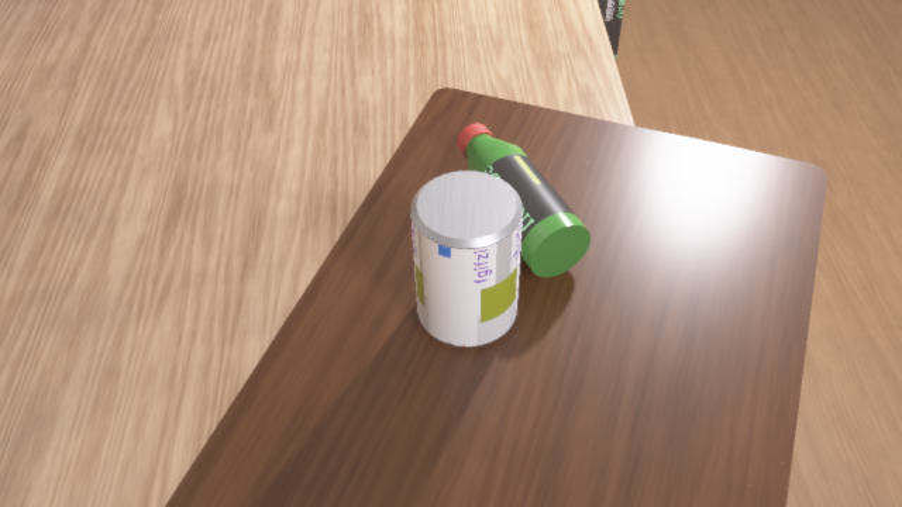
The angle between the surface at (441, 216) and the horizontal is 0 deg.
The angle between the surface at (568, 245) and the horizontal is 90 deg.
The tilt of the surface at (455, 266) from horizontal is 90 deg.
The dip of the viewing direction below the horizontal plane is 46 deg.
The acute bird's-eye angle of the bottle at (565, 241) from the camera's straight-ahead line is 24 deg.
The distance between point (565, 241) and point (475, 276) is 0.11 m.
